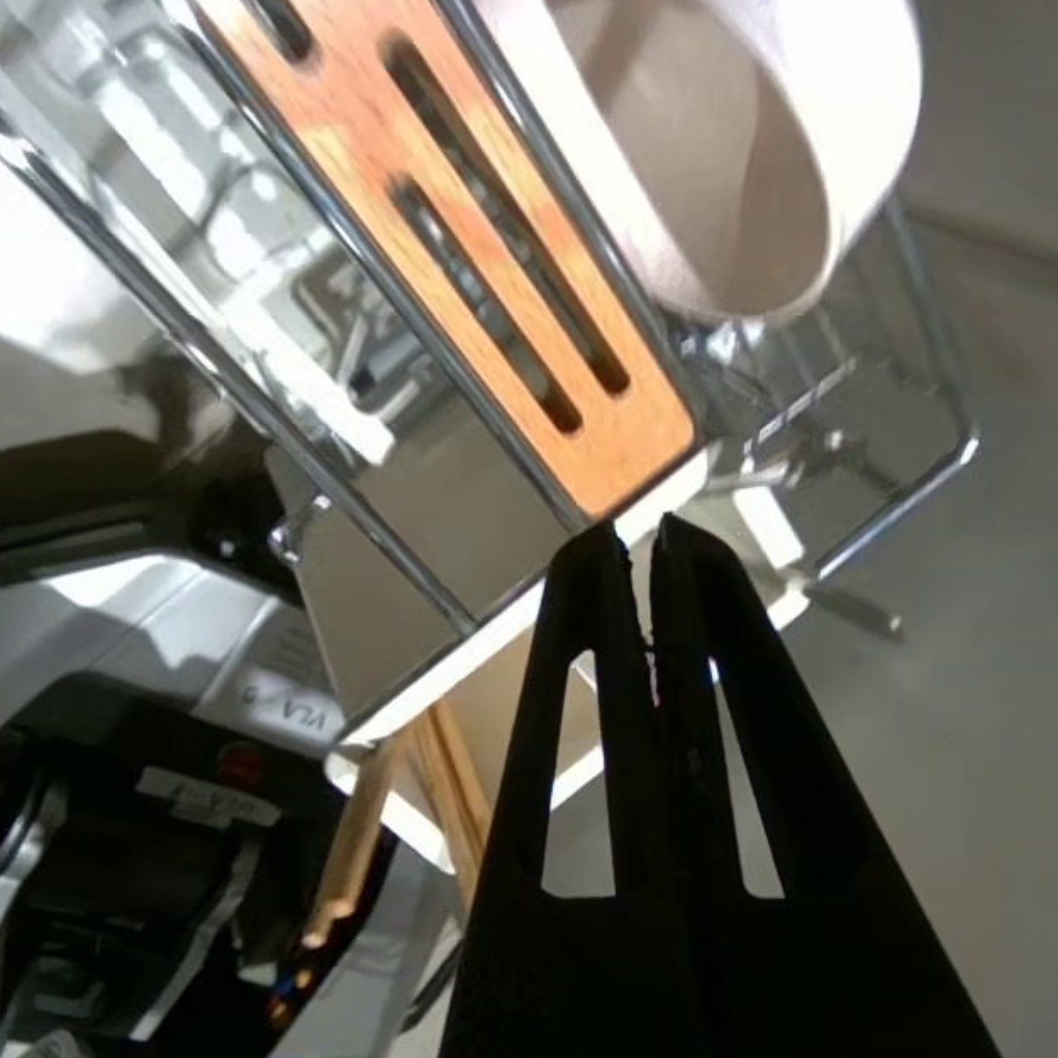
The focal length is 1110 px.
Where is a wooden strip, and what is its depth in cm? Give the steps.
Pixel: (372, 148)
Edges: (388, 258), (526, 151)
Size in the image = sqrt((526 - 388)**2 + (258 - 151)**2) = 175 px
Physical size ~ 4.2 cm
Distance = focal length * physical size / size in the image = 1110 * 4.2 / 175 = 26.6 cm
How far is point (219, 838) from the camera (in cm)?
77.9
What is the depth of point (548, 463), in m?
0.311
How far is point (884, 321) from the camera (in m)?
0.400
